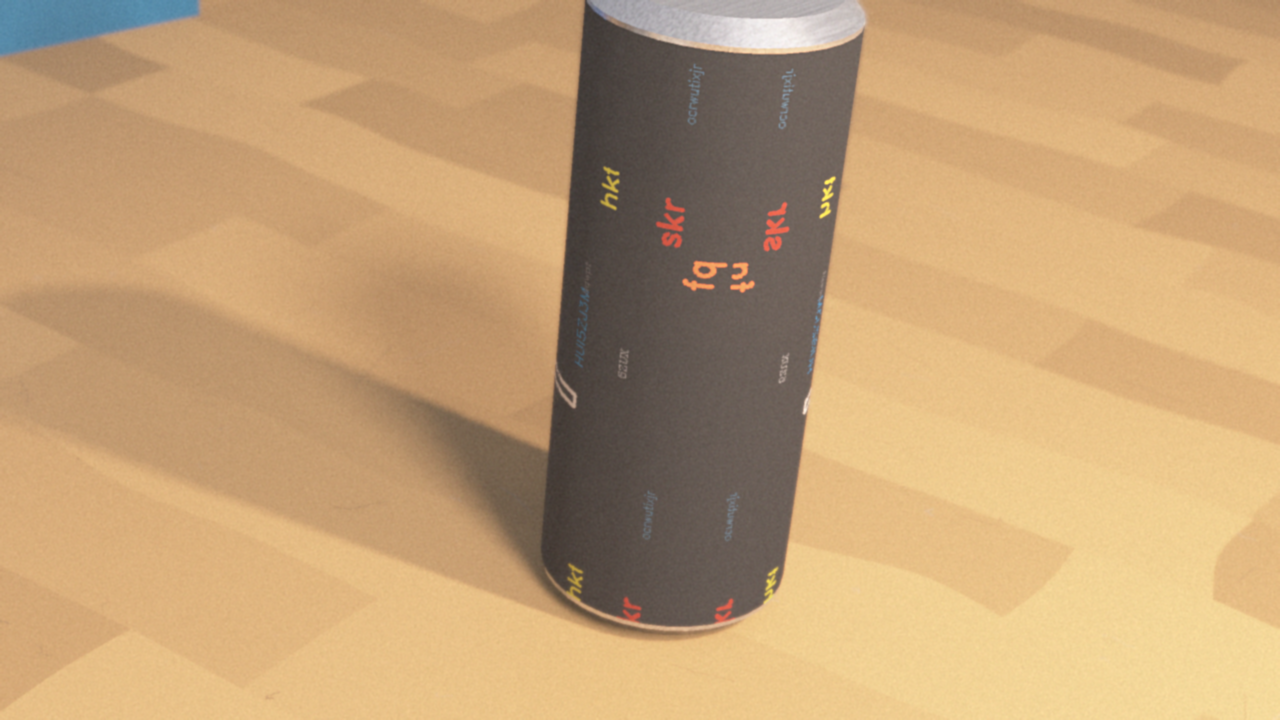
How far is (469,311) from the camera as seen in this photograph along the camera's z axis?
0.536 m

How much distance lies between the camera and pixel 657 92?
1.166ft

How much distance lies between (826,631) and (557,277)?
17.5 centimetres

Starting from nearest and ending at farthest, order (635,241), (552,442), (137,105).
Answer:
(635,241), (552,442), (137,105)

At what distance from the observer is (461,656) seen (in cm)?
39.9

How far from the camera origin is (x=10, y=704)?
1.225 feet

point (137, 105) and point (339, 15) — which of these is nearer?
point (137, 105)

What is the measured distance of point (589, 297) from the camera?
15.06 inches

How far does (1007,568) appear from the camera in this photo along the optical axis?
44.7 cm

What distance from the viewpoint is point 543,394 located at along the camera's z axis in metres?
0.499

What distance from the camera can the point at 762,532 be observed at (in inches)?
15.92

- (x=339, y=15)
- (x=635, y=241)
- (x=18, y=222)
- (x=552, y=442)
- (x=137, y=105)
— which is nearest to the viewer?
(x=635, y=241)

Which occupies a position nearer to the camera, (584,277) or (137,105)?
(584,277)

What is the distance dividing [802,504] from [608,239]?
11.5cm

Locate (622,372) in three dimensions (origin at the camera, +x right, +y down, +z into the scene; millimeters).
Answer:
(-3, 2, 383)

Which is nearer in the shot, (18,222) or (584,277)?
(584,277)

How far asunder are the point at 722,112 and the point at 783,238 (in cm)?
2.9

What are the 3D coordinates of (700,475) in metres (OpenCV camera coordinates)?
(0.012, 0.023, 0.390)

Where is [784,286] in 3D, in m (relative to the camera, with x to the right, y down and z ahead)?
(0.028, -0.014, 0.376)

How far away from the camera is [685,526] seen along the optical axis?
1.296 feet

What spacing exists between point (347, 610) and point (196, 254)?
0.578ft

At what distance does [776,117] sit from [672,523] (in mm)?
87

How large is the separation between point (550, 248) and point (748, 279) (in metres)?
0.212
